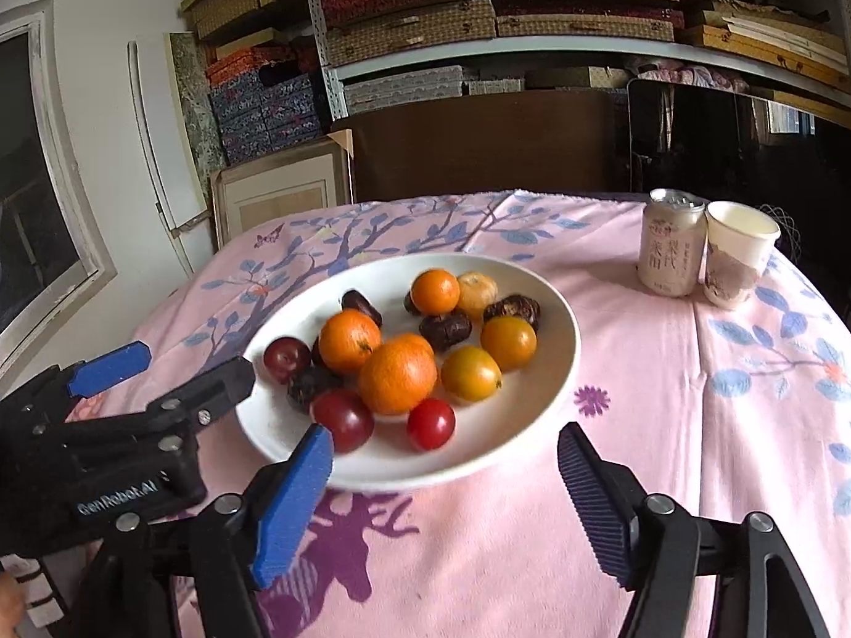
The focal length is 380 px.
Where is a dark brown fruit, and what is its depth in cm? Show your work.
Position in the image: (521, 306)
Edge pixels: (488, 305), (540, 315)
Span in pixels = √((540 − 488)² + (315 − 305)²) = 53 px
Physical span ≈ 4.1 cm
Depth = focal length × physical span ÷ span in pixels = 380 × 4.1 ÷ 53 = 29.4 cm
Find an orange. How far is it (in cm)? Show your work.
Position in the image: (349, 336)
Edge pixels: (326, 365), (367, 316)
Span in pixels = √((367 − 326)² + (365 − 316)²) = 64 px
Physical span ≈ 4.3 cm
Depth = focal length × physical span ÷ span in pixels = 380 × 4.3 ÷ 64 = 25.5 cm
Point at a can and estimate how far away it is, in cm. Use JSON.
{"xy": [675, 228], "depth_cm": 27.5}
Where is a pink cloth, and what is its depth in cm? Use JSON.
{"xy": [469, 593], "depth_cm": 15.4}
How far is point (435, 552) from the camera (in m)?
0.175
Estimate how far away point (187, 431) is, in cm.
9.3
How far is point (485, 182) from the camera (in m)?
1.088
